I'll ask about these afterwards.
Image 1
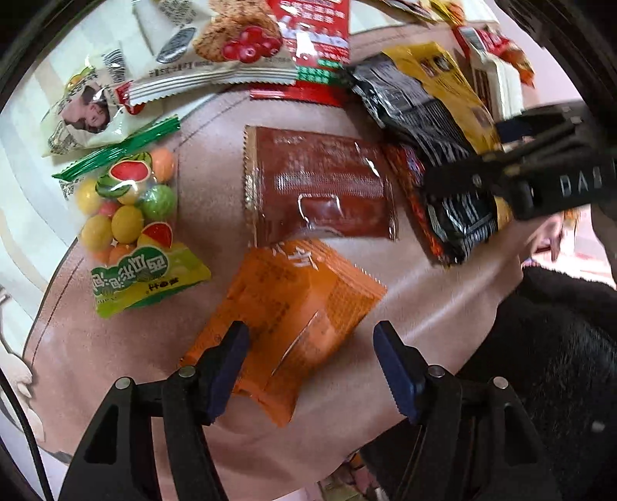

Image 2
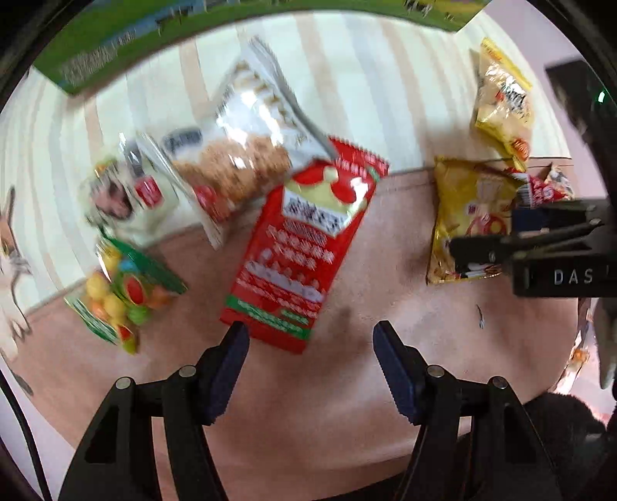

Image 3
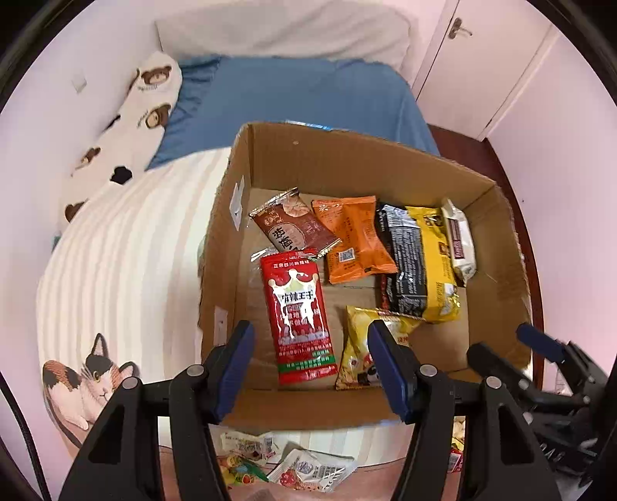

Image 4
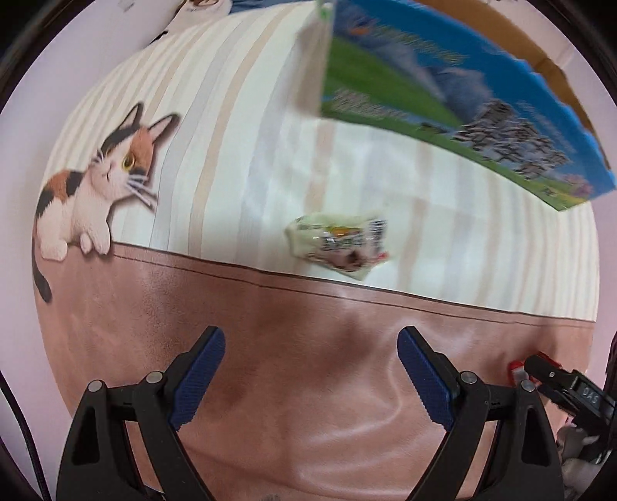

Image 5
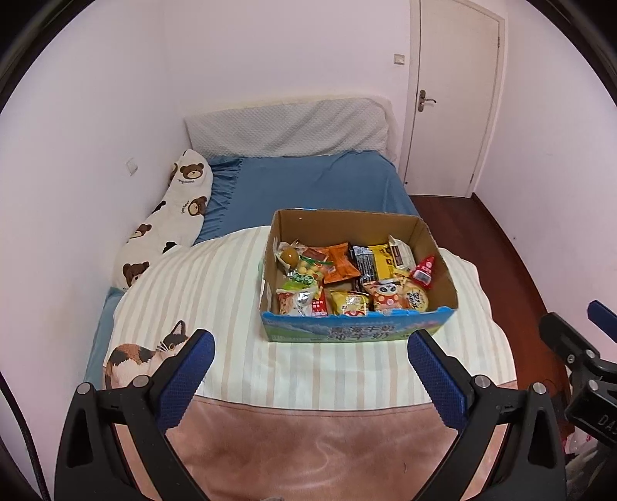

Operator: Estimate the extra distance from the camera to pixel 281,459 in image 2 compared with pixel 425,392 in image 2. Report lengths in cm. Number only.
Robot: 13.4
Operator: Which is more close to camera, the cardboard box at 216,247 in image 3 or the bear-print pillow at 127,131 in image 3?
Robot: cardboard box
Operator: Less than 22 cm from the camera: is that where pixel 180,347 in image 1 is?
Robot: Yes
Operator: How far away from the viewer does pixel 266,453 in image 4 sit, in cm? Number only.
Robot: 17.4
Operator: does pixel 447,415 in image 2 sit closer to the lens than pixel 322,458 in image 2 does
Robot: Yes
